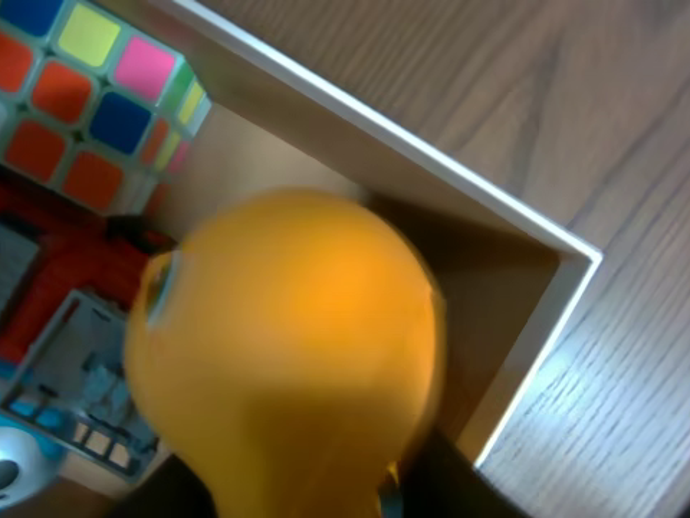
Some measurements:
If a pointer landed on the colour-tiled cube near <81, 102> when it was meant for the orange round toy near <285, 351>, which direction would correct it, right or left? Answer: right
Which way, left or right in the camera view, would the colour-tiled cube near <81, 102> need to slide to close the horizontal gap with the orange round toy near <285, 351>? Answer: right
With depth measured from the camera, does `depth(the orange round toy near <285, 351>) < depth(the colour-tiled cube near <81, 102>)` hold? Answer: yes
Would a student be correct in claiming the camera is closer to the colour-tiled cube near <81, 102> than to the orange round toy near <285, 351>? Answer: no
